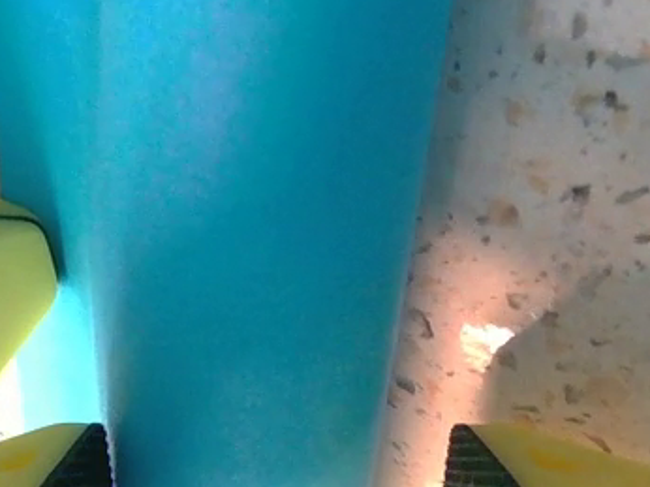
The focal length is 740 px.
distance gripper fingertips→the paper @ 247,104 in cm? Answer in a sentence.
The paper @ 247,104 is located 4.8 centimeters from the end effector's fingertips.
